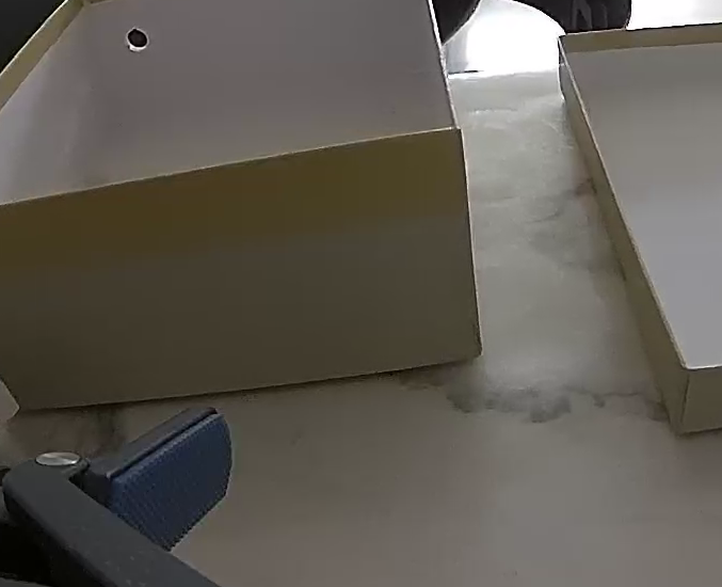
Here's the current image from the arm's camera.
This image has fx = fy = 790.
camera range to the spot at (484, 474): 290 mm
measured depth of the spot at (679, 549): 248 mm
3D distance between the spot at (679, 549) and the spot at (484, 474): 77 mm
camera-to-spot at (452, 312) distance: 316 mm
the spot at (13, 271) distance from the spot at (588, 359): 238 mm
